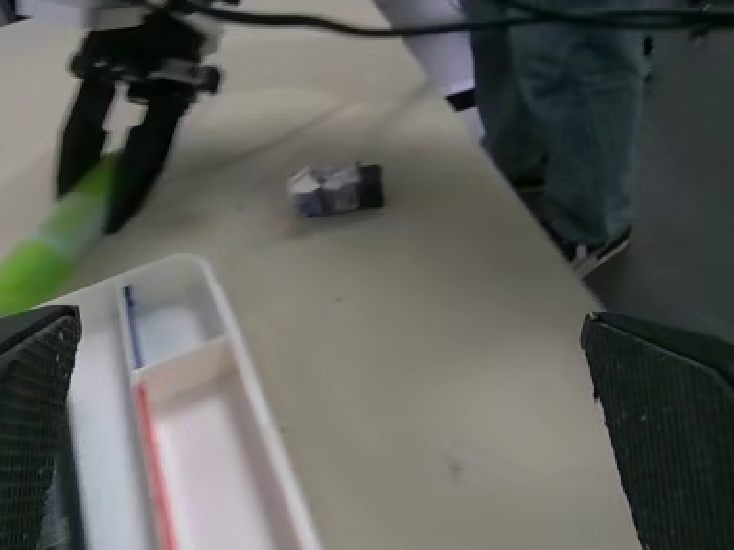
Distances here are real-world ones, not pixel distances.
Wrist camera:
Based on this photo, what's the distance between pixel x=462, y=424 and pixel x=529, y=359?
3.7 centimeters

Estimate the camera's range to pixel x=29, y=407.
8.0 centimeters

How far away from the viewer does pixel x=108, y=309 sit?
31.5 centimeters

